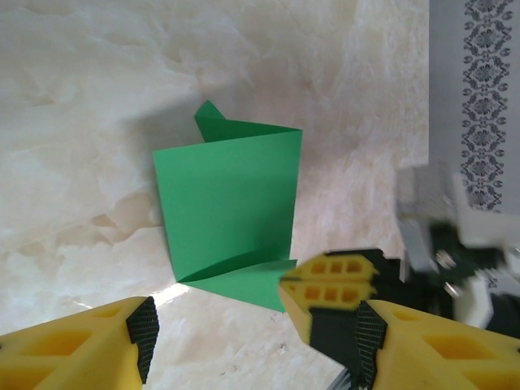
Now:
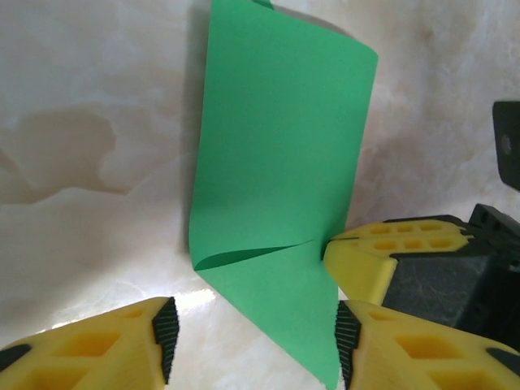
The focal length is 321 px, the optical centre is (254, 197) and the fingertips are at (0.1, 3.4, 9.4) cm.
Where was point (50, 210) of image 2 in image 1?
[133, 241]
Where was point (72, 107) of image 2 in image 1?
[134, 191]
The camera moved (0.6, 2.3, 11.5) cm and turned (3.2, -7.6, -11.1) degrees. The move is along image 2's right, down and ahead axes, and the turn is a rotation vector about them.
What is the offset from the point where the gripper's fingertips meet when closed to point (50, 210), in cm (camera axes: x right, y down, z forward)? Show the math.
Match in image 1: (133, 241)
Lens distortion: small
Without the rotation = (133, 241) rotated by (-3.2, 7.6, 11.1) degrees = (171, 238)
Shift in x = 171 - 50 = 121 px
Pixels from centre = 171 - 254 = -83 px
Depth = (focal length * move right - pixels from centre * move ahead) / shift = (321 * 0.6 - (-83) * 11.5) / 121 = (192.6 - (-954.5)) / 121 = 1147.1 / 121 = 9.5 cm
Right of the camera = (x - centre x) * depth / focal length = (50 - 254) * 9.5 / 321 = -6.0 cm
Down from the camera = (y - centre y) * depth / focal length = (210 - 197) * 9.5 / 321 = 0.4 cm
From the fingertips = (right, down, depth) - fingertips = (-6.0, 0.4, 9.5) - (0.1, 3.4, 9.4) = (-6.1, -3.0, 0.1) cm
Between the fingers? no
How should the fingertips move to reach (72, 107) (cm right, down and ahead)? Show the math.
Match in image 1: (134, 191)
Lens distortion: small
Without the rotation = (134, 191) rotated by (-3.2, 7.6, 11.1) degrees = (182, 191)
Shift in x = 182 - 72 = 110 px
Pixels from centre = 182 - 254 = -72 px
Depth = (focal length * move right - pixels from centre * move ahead) / shift = (321 * 0.6 - (-72) * 11.5) / 110 = (192.6 - (-828)) / 110 = 1020.6 / 110 = 9.3 cm
Right of the camera = (x - centre x) * depth / focal length = (72 - 254) * 9.3 / 321 = -5.3 cm
Down from the camera = (y - centre y) * depth / focal length = (107 - 197) * 9.3 / 321 = -2.6 cm
From the fingertips = (right, down, depth) - fingertips = (-5.3, -2.6, 9.3) - (0.1, 3.4, 9.4) = (-5.4, -6.0, -0.1) cm
Between the fingers? no
